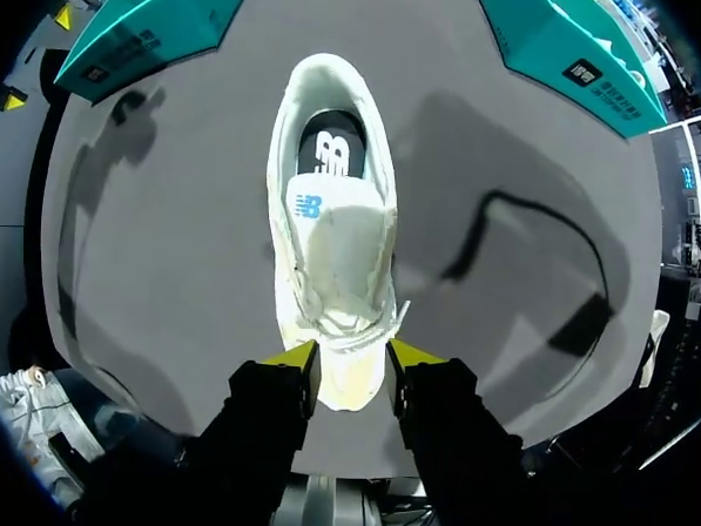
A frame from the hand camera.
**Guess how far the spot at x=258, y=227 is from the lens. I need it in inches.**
9.5in

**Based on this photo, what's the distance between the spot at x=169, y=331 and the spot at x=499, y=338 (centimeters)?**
41.3cm

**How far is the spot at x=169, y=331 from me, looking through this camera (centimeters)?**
25.2cm

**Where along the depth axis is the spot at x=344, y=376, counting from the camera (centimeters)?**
18.6cm

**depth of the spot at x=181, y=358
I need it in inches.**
10.1in

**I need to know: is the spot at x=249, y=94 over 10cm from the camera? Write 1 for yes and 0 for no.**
1

